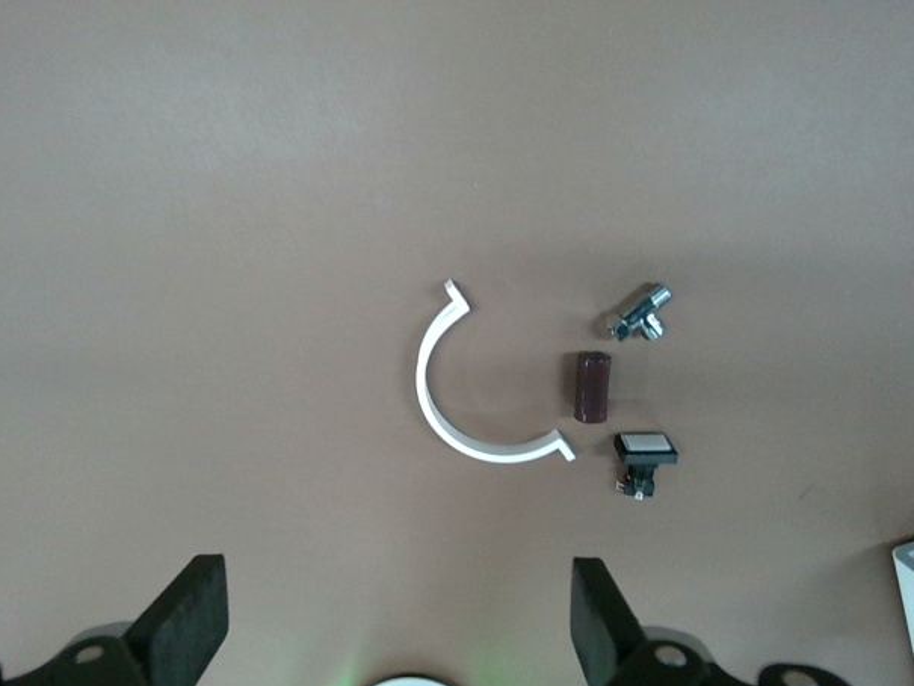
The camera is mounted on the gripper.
Give me the range from the camera to the brown cylinder.
A. 31.5 in
B. 20.1 in
B. 20.1 in
Check: the brown cylinder lies to the left of the end effector?
A. No
B. Yes
A. No
